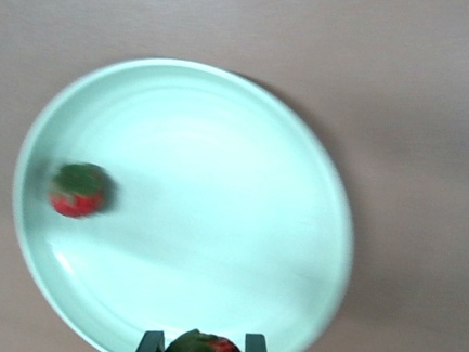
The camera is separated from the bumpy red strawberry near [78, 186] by 25.2 cm.
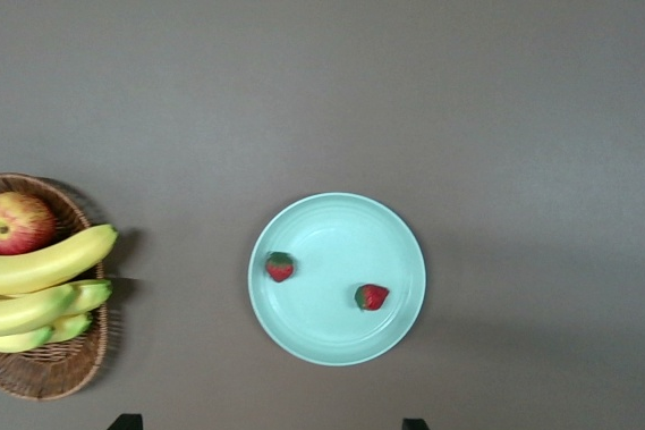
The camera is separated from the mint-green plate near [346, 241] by 51.1 cm.
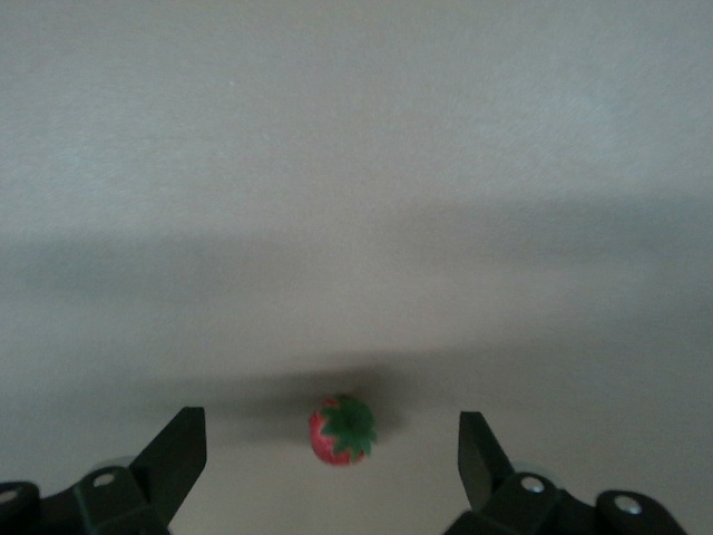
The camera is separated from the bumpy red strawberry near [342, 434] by 19.8 cm.
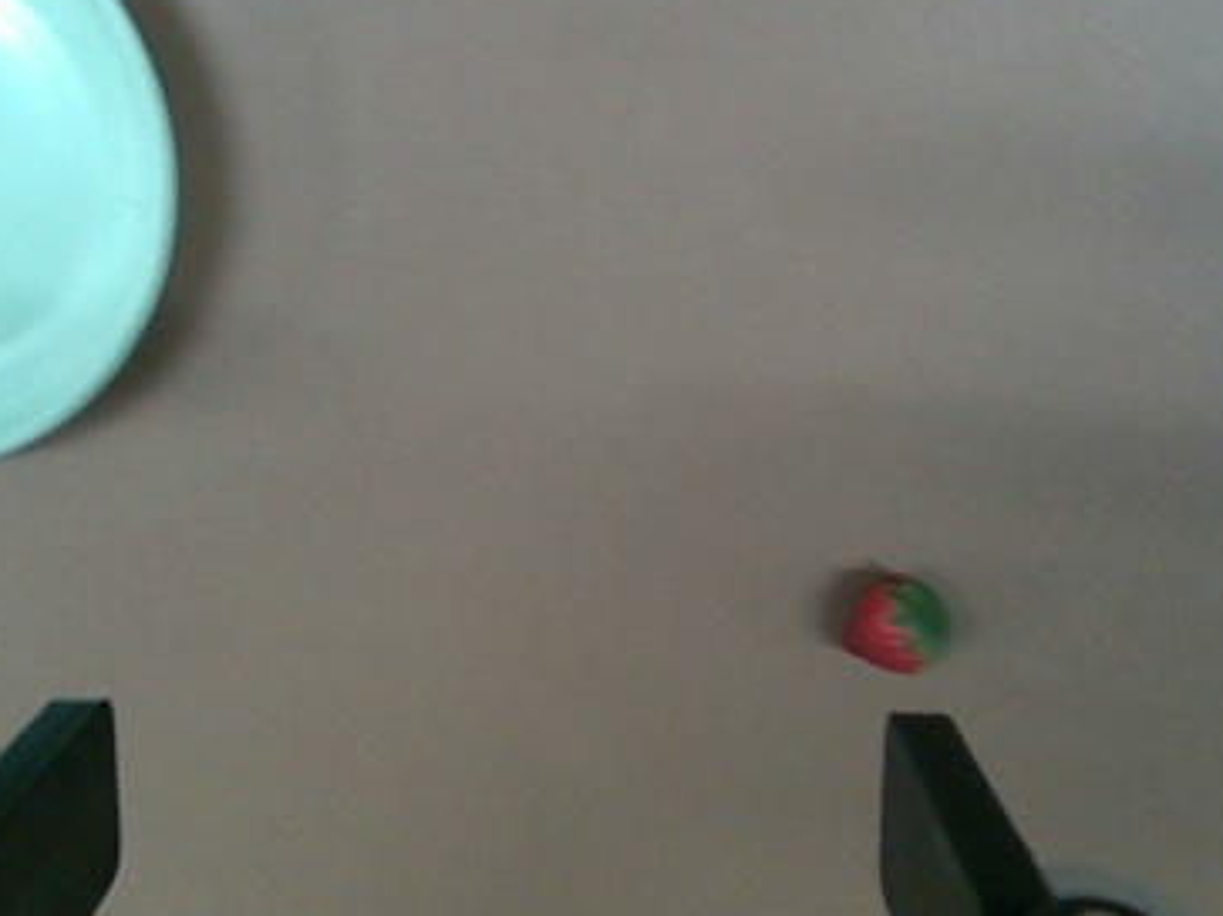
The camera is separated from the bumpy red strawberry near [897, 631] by 41.9 cm.
